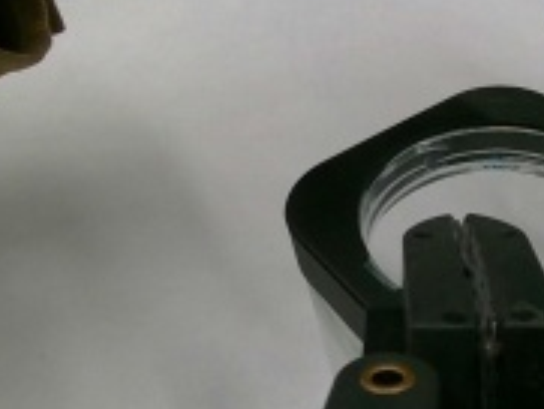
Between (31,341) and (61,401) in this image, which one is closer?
(61,401)

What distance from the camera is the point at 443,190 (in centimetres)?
15.4

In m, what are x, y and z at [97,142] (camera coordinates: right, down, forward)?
(-0.077, -0.028, 0.321)

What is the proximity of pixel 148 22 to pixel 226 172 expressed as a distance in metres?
0.160

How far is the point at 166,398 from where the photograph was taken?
0.208 m

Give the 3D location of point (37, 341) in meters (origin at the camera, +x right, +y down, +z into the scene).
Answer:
(-0.077, 0.046, 0.237)

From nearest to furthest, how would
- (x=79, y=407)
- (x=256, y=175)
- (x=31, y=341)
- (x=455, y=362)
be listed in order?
(x=455, y=362), (x=79, y=407), (x=31, y=341), (x=256, y=175)

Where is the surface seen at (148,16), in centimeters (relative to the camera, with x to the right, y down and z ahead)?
(-6.9, -11.0, 41.1)

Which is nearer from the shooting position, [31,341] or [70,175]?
[31,341]

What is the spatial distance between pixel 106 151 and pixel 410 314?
253 mm

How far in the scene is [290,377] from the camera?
0.204 m

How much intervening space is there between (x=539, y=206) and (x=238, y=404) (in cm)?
10.9

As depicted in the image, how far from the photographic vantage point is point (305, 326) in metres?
0.218

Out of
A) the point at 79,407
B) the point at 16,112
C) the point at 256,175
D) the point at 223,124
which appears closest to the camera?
the point at 79,407

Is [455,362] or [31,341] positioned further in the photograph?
[31,341]

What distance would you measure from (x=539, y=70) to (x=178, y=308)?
202 millimetres

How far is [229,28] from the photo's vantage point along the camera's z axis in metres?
0.385

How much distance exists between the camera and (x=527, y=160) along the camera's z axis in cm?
14.7

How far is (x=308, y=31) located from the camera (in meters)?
0.368

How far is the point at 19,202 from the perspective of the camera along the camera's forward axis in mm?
296

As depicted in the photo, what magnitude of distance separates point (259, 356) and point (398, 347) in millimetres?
136

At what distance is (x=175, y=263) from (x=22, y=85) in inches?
6.76

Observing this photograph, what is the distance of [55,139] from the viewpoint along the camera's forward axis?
1.076ft
